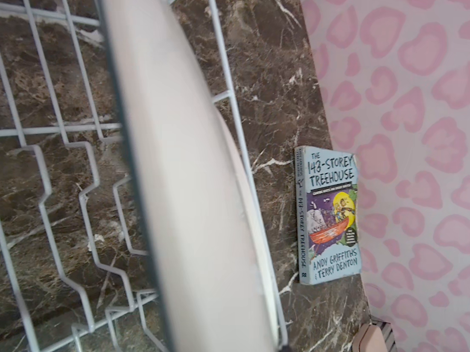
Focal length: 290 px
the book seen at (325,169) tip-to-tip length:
196 mm
